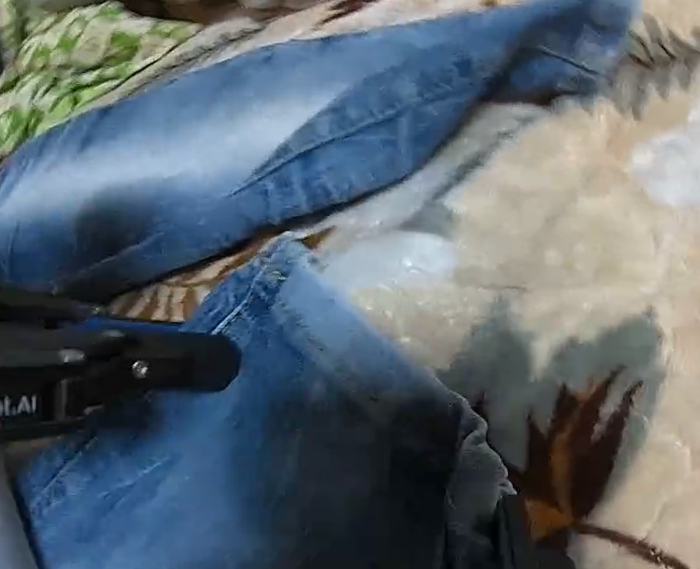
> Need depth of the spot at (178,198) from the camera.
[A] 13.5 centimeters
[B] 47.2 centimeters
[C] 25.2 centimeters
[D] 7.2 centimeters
C
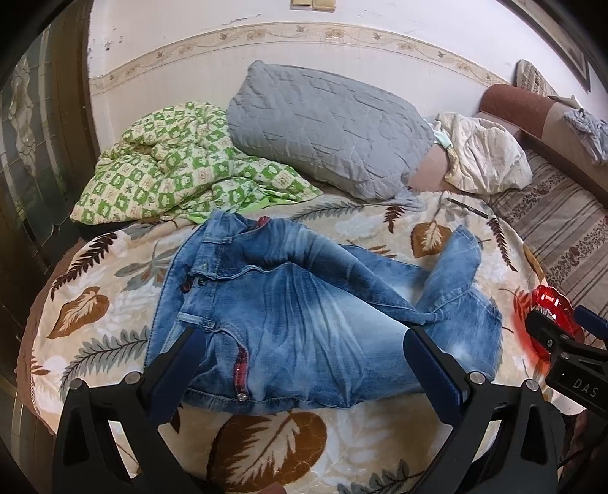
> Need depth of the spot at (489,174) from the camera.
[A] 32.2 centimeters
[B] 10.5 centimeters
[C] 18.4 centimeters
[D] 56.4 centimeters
D
